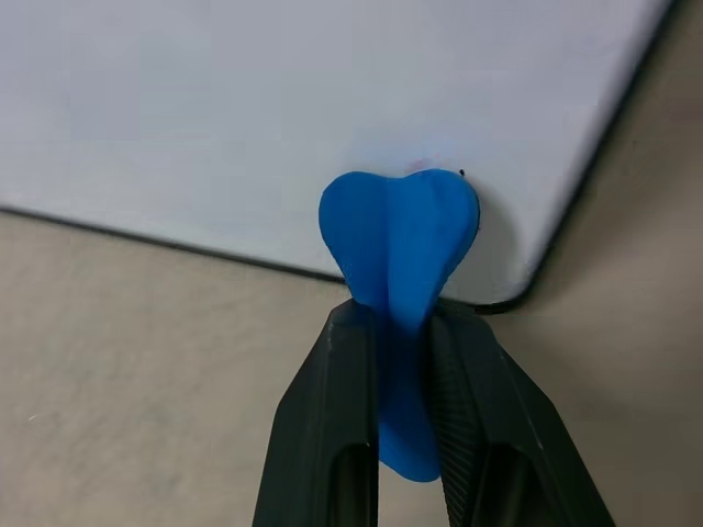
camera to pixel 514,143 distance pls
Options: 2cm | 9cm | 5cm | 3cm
9cm
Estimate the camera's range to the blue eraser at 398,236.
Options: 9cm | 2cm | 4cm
9cm
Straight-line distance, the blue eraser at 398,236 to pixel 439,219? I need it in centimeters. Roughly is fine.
1cm
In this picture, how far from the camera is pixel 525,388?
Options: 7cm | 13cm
7cm
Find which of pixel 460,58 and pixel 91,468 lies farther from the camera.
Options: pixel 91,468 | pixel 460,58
pixel 91,468
